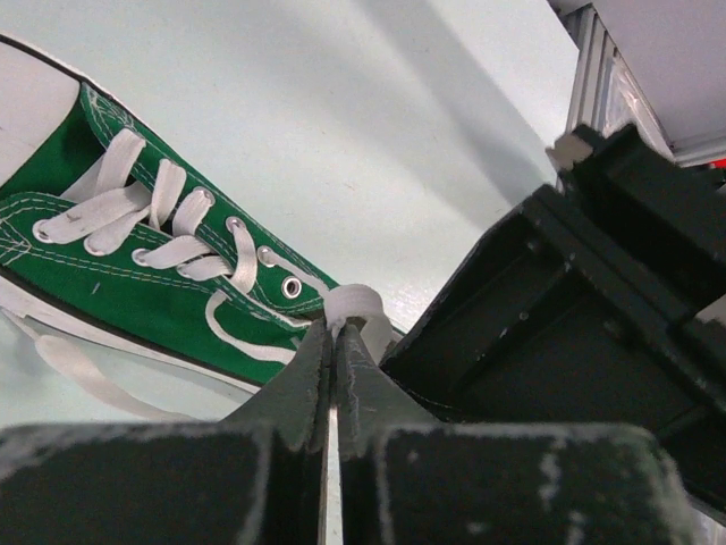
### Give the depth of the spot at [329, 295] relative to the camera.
The spot at [329, 295] sits about 139 mm away.

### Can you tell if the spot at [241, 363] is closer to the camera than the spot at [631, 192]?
nope

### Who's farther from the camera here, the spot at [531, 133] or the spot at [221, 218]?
The spot at [531, 133] lies farther out.

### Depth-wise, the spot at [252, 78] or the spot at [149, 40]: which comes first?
the spot at [149, 40]

